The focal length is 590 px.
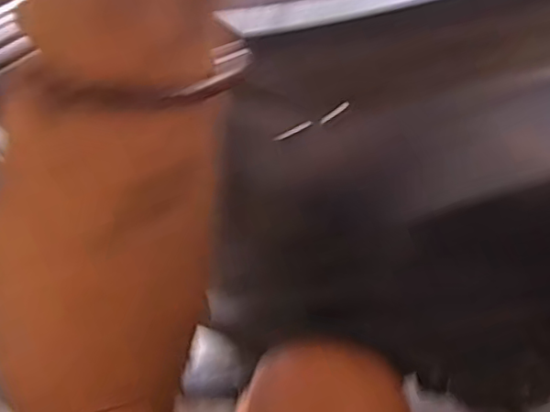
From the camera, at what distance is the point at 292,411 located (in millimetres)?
364

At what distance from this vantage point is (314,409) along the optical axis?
0.360 m

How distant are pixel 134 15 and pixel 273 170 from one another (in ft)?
0.633

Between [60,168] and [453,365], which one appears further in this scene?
[453,365]

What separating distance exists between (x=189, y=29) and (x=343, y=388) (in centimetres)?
25.5

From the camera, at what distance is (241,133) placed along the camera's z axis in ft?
1.122

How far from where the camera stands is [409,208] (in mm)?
344

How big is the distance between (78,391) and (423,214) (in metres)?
0.196

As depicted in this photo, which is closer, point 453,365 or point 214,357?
point 453,365

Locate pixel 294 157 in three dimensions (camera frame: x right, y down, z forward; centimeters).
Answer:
(1.3, -2.8, 33.9)

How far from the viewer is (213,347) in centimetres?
56.5

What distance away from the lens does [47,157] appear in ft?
0.636

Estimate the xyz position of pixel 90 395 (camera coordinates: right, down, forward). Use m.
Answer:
(-0.069, 0.074, 0.261)

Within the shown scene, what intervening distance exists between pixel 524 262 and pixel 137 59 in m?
0.318

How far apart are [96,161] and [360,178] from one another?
17.8 centimetres

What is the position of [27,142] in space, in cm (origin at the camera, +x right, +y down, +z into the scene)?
(-6.8, -1.9, 19.0)

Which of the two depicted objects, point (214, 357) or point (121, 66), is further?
point (214, 357)

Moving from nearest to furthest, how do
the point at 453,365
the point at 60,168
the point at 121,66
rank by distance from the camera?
1. the point at 121,66
2. the point at 60,168
3. the point at 453,365

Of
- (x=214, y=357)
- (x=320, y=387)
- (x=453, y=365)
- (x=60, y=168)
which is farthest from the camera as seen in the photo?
(x=214, y=357)

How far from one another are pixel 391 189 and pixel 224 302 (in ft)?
0.744

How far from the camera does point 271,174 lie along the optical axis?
350mm

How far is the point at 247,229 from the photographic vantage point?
1.281 feet

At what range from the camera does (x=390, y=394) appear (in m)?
0.369
